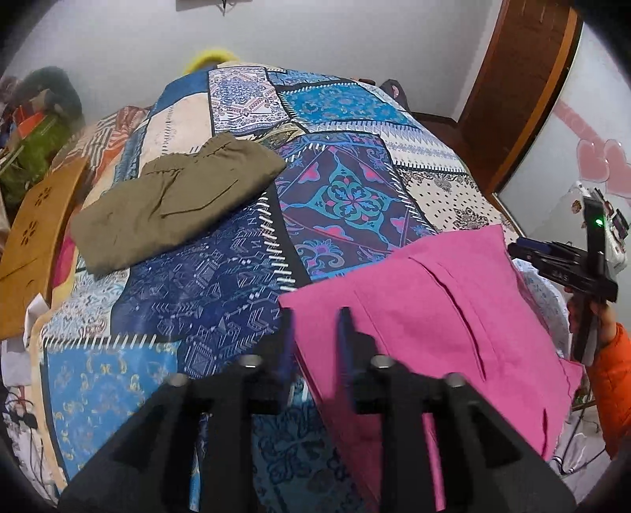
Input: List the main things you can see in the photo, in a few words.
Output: patchwork bedspread, pink cloth, olive-brown cloth, gripper, door
Input: How far away does the patchwork bedspread at 221,276 sit from the point where this was shot?
Output: 0.199 metres
Input: Work out how far the patchwork bedspread at 221,276 is from the point at 310,314.
Output: 0.093 metres
Input: Let me know how far beyond the point at 278,349 the point at 368,98 sits along the viewing direction.
Output: 0.399 metres
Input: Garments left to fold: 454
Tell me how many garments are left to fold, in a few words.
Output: 454 garments
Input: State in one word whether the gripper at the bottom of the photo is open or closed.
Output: open
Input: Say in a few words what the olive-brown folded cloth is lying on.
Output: on the patchwork bedspread
